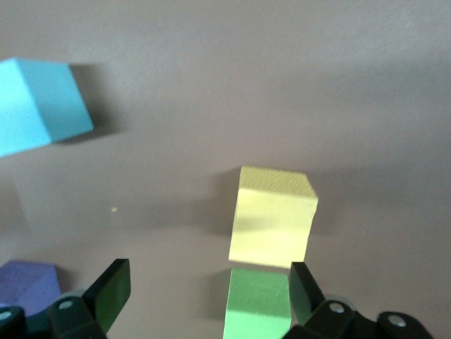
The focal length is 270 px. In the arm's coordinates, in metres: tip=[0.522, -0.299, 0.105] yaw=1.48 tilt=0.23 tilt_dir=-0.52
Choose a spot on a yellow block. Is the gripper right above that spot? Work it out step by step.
Yellow block: pixel (271, 215)
Where the gripper would land: (228, 201)
Gap right in the picture ≈ 0.039 m
Gap up in the picture ≈ 0.015 m (measured in the arm's xy plane; from this camera angle, the point appears below the landing spot)
Picture right, in the arm's axes = (cos(yaw), sin(yaw)) = (cos(1.48), sin(1.48)) = (0.091, 0.996)
Picture up, in the arm's axes = (-sin(yaw), cos(yaw)) = (-0.996, 0.091)
Move = gap right × picture right + gap up × picture up = 0.039 × (0.091, 0.996) + 0.015 × (-0.996, 0.091) = (-0.011, 0.040) m
New position = tip + move = (0.522, -0.299) + (-0.011, 0.040) = (0.511, -0.259) m
Distance to move = √((-0.011)² + 0.040²) = 0.041 m
Lined up (within 0.02 m)? 0.041 ≥ 0.02, so no
